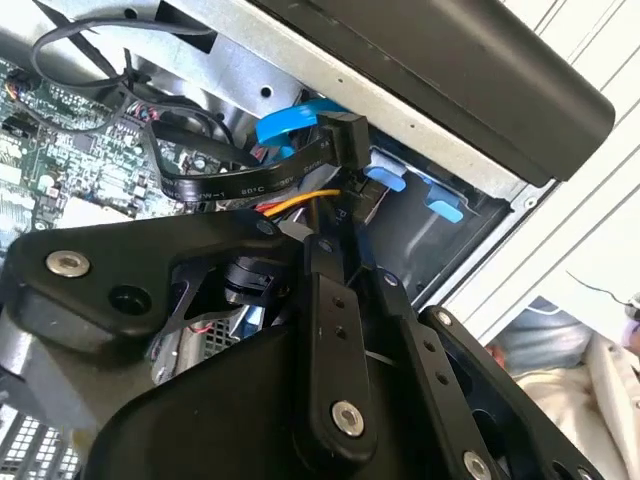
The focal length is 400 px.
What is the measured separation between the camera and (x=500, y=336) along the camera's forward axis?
2.722ft

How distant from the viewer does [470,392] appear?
0.324 feet

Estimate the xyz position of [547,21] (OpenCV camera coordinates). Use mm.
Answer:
(167, -160, 286)

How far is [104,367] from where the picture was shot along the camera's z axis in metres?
0.066

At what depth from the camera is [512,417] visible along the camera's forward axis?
87 millimetres

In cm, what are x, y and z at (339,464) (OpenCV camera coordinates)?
(0.3, 3.4, 5.9)

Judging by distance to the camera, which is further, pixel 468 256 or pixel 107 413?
pixel 468 256

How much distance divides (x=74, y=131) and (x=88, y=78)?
35 mm

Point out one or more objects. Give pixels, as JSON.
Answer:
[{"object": "black cable plug", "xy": [345, 141]}]

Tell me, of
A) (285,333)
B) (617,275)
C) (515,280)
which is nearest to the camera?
(285,333)

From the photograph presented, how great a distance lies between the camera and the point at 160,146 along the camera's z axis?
271mm

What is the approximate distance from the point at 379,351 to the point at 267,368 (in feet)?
0.111

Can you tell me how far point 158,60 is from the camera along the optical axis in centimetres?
16.9

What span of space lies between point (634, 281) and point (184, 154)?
2.315 feet

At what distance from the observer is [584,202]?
1.271ft

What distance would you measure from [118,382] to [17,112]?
262 mm

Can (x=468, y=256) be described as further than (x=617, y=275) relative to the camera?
No

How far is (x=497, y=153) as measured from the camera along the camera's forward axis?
0.450 feet
